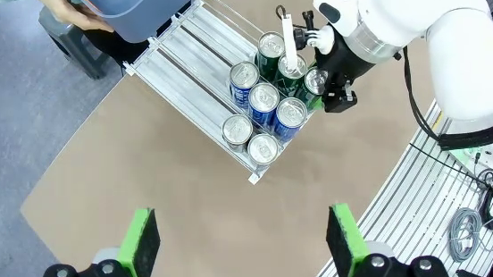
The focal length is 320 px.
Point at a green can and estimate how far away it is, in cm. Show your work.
Pixel: (271, 45)
Edge pixels: (258, 51), (278, 59)
Apparent span = √((278 - 258)² + (59 - 51)²) = 22 px
Real span ≈ 3.7 cm
Distance from the camera = focal length · real span / apparent span = 320 · 3.7 / 22 = 53.8 cm
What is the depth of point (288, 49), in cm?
42.0
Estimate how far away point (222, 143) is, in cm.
65.3
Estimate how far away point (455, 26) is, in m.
0.277
